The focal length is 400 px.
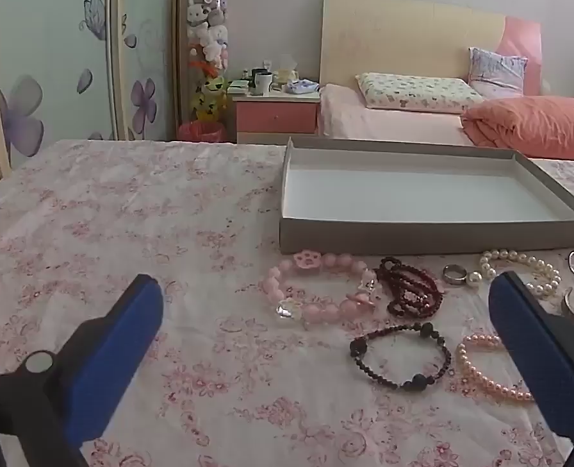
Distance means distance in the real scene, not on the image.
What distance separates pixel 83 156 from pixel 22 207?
0.515ft

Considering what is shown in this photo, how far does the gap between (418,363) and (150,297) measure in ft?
0.62

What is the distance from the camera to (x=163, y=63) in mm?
1971

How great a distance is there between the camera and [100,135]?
1.41 meters

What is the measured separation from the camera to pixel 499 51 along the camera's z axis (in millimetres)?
2025

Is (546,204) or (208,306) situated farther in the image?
(546,204)

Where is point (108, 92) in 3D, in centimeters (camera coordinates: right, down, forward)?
(-74.7, -54.5, 142.2)

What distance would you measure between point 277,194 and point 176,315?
0.675 feet

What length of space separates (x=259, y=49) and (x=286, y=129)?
572 mm

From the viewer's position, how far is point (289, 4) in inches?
79.73

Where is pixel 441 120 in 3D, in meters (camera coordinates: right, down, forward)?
(0.731, -0.523, 1.712)

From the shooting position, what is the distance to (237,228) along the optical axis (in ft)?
1.21

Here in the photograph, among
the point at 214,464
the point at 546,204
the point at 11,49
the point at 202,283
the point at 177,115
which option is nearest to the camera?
the point at 214,464

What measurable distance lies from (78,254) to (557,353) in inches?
13.83

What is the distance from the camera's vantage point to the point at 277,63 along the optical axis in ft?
7.22

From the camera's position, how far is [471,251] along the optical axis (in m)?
0.33

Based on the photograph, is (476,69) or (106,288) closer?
(106,288)

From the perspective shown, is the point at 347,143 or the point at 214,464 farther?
the point at 347,143

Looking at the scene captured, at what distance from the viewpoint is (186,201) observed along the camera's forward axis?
412 mm

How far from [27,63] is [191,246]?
3.185ft

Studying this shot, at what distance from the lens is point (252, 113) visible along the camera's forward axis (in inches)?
79.97

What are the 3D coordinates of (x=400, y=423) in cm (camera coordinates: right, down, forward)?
(6.0, 10.9, 19.7)

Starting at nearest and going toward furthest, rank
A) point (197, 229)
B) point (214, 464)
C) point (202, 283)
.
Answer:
1. point (214, 464)
2. point (202, 283)
3. point (197, 229)
